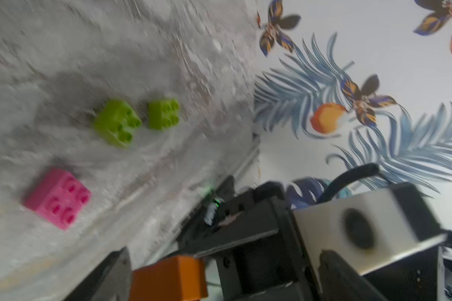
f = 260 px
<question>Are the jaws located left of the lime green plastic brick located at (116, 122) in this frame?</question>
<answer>nope</answer>
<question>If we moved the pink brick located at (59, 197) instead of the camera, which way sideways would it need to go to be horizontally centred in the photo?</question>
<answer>right</answer>
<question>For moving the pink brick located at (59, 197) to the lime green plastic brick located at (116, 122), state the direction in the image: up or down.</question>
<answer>up</answer>
